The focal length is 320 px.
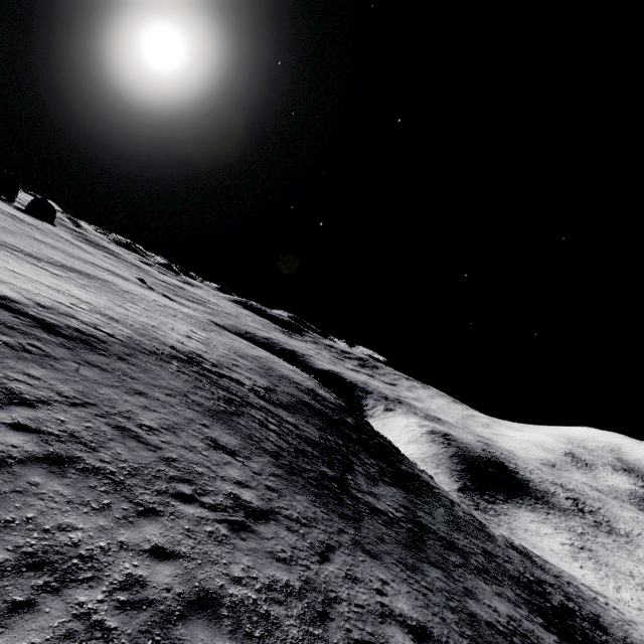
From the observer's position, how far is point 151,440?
941 centimetres

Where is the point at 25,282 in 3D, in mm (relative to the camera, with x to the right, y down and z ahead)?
(-15703, -2106, 17062)

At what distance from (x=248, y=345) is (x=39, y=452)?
101 feet

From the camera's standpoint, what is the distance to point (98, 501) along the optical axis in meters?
6.39

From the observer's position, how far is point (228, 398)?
16719 millimetres

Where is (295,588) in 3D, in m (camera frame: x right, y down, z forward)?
(-0.62, 6.23, 7.54)

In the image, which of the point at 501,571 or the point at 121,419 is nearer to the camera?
the point at 121,419

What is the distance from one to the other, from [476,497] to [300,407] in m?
62.1

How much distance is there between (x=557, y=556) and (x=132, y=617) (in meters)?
72.8

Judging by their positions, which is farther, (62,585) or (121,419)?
(121,419)

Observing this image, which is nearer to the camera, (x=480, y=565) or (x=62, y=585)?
(x=62, y=585)

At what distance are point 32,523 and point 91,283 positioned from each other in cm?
2700

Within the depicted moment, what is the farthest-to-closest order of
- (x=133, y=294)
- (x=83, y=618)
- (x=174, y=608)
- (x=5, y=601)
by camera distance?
1. (x=133, y=294)
2. (x=174, y=608)
3. (x=83, y=618)
4. (x=5, y=601)

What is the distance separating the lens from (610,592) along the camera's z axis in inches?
1779

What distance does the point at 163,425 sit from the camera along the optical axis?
34.7 ft

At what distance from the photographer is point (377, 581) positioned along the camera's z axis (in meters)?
10.1

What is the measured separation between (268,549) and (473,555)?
1680 centimetres

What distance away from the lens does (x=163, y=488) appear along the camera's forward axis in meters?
7.87

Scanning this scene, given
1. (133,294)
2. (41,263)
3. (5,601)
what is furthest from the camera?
(133,294)

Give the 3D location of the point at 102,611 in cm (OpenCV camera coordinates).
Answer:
(-319, 420, 467)

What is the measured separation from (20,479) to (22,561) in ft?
5.71

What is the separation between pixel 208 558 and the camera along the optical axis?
671 cm

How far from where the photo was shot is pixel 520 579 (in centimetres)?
2067
